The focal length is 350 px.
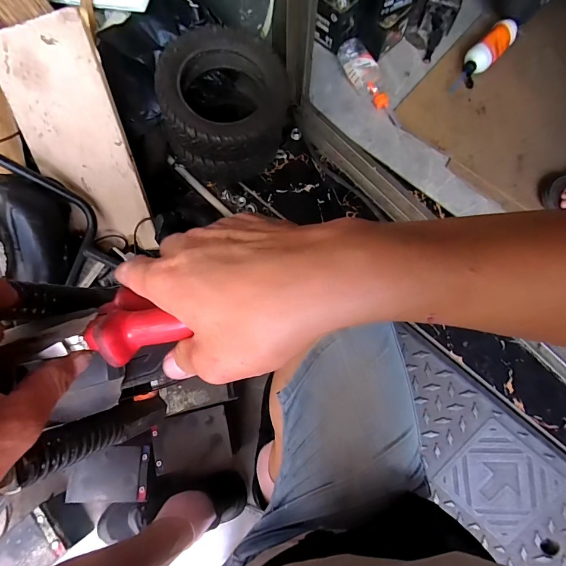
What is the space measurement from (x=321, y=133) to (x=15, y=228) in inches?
27.35

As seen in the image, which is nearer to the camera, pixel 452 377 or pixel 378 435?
pixel 378 435

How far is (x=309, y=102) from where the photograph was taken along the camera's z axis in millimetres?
868

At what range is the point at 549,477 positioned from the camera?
67.7 centimetres

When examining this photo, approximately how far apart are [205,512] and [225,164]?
667mm

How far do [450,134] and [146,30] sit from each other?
0.720 metres

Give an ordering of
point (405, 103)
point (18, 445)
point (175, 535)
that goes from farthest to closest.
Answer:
point (405, 103)
point (175, 535)
point (18, 445)

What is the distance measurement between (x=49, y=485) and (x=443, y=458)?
840 mm

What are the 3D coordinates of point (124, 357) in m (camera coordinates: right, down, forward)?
(-0.096, 0.045, 0.211)

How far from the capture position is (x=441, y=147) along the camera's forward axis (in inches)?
33.22

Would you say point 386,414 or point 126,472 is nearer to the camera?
point 386,414

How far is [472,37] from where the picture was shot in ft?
3.019

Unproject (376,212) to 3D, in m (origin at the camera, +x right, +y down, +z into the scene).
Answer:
(0.214, -0.162, 0.801)

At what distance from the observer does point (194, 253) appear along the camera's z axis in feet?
0.615

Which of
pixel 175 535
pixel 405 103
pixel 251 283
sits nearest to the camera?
pixel 251 283

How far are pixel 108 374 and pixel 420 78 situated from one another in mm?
1012

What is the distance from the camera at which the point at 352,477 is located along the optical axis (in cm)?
40.7

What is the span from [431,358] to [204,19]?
0.854 m

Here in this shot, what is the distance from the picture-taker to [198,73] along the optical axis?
74.6 cm

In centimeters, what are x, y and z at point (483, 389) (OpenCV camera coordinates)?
(40.7, 21.6, 70.5)

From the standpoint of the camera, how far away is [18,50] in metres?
0.651

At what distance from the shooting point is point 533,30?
38.91 inches
